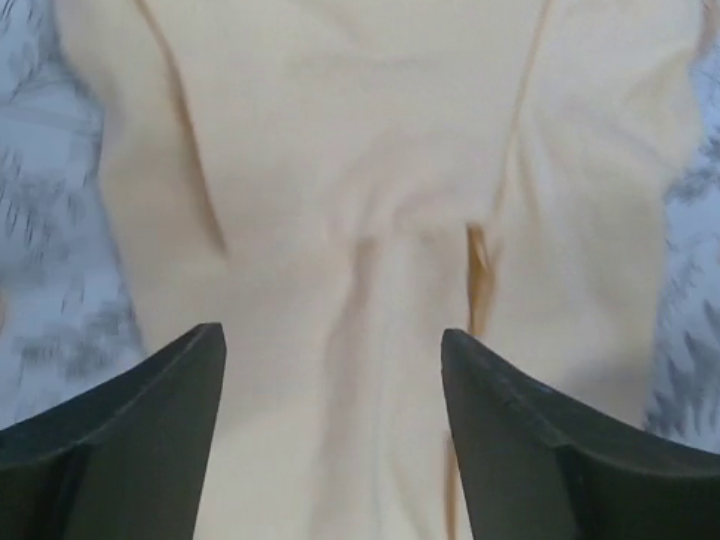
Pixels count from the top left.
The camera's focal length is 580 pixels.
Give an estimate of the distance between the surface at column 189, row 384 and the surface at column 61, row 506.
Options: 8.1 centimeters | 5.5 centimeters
5.5 centimeters
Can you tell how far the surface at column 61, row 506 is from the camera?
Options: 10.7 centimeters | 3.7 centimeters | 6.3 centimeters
6.3 centimeters
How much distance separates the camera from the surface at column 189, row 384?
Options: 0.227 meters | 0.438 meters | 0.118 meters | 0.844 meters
0.118 meters
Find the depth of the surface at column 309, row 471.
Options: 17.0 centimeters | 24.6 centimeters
24.6 centimeters
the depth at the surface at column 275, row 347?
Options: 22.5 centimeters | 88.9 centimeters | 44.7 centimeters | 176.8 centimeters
22.5 centimeters
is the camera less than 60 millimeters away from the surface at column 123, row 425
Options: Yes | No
No
